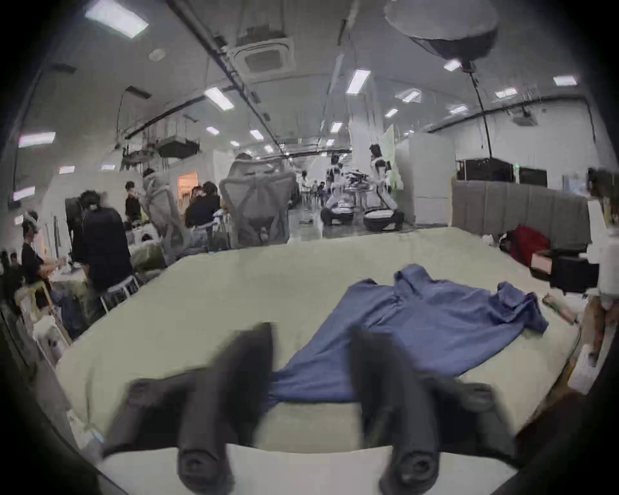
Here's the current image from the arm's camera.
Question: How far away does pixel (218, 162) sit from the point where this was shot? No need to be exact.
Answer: 230 in.

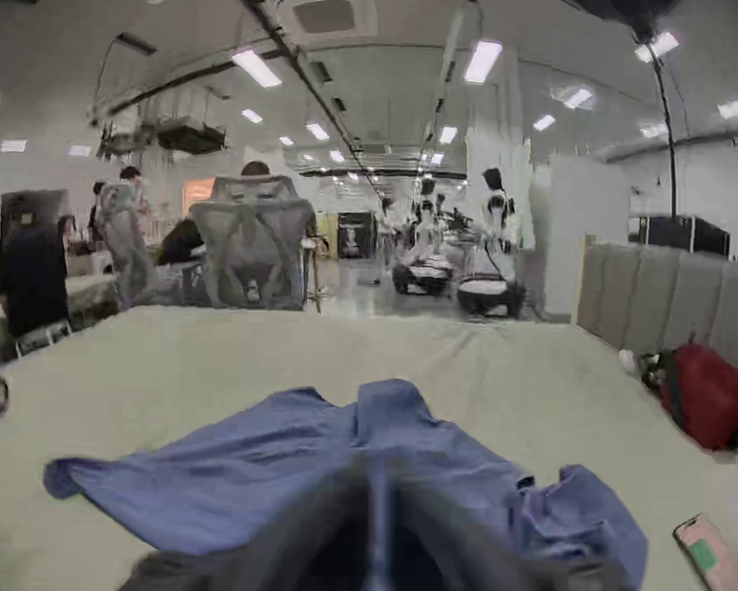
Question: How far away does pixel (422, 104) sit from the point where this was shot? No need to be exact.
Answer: 256 in.

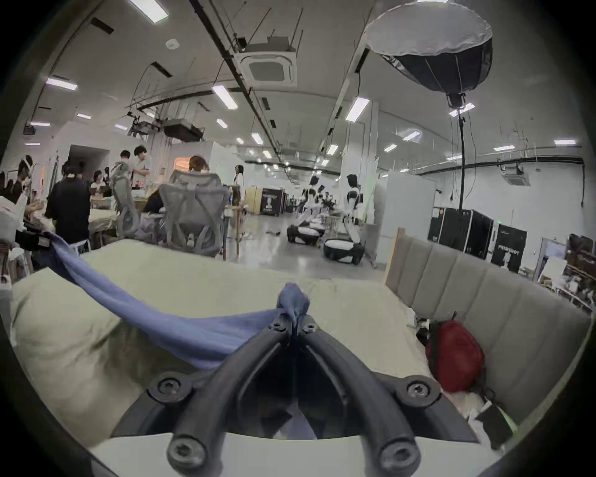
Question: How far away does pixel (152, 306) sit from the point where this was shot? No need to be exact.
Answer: 18 in.

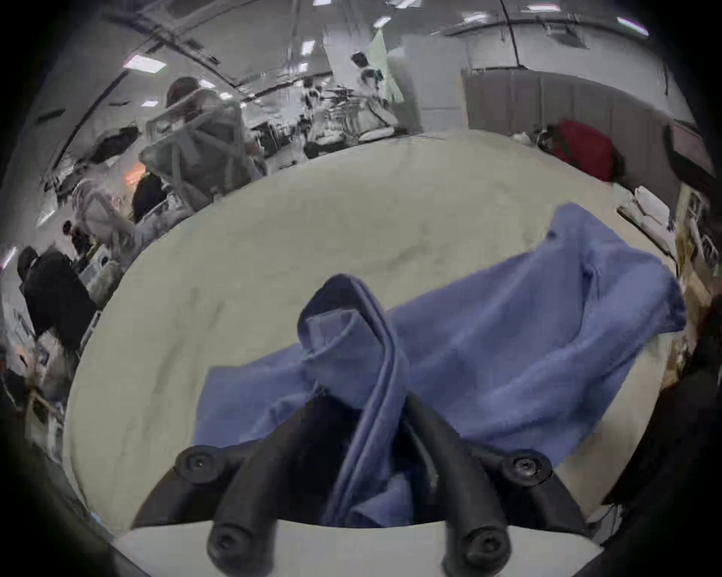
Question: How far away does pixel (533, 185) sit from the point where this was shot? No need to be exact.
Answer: 11 in.

